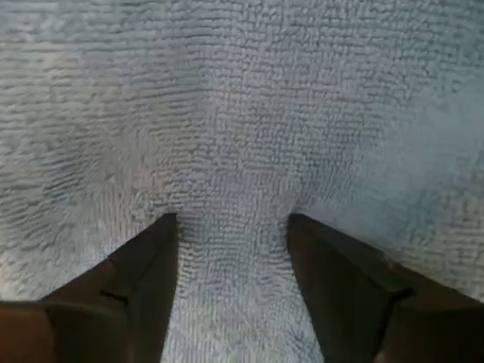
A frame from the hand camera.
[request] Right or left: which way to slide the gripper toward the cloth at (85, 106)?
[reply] Left
